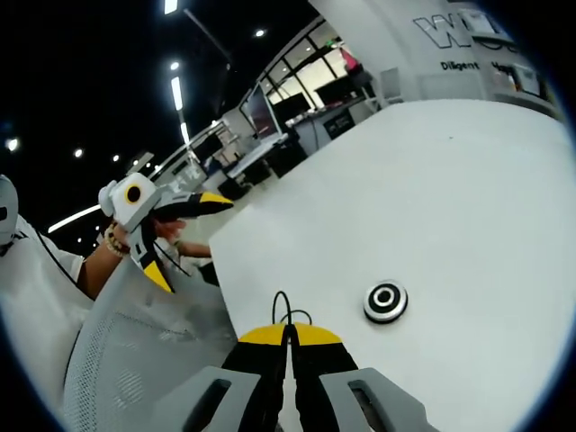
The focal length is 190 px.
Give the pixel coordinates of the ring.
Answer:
(276, 304)

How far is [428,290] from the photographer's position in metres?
0.14

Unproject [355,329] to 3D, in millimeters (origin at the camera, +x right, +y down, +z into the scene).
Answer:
(63, 100, 159)

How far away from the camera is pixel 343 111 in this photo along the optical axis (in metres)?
1.84

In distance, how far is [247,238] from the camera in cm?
42.6

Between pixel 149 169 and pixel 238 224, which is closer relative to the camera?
pixel 238 224

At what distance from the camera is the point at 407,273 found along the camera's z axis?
17.2cm

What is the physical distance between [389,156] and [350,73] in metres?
2.16

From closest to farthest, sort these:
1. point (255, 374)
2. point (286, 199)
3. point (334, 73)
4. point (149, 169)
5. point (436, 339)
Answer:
point (255, 374)
point (436, 339)
point (286, 199)
point (334, 73)
point (149, 169)

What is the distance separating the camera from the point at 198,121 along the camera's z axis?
379.1cm

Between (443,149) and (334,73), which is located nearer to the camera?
(443,149)

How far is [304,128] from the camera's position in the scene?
1.84 m

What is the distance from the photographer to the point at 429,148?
0.32 m

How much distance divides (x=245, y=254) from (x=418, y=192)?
0.34 m

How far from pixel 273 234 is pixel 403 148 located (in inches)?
14.46

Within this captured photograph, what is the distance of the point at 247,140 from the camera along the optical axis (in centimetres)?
436.3

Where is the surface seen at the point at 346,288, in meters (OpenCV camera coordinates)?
(0.064, 0.069, 0.202)

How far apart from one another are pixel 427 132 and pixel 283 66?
394.1cm
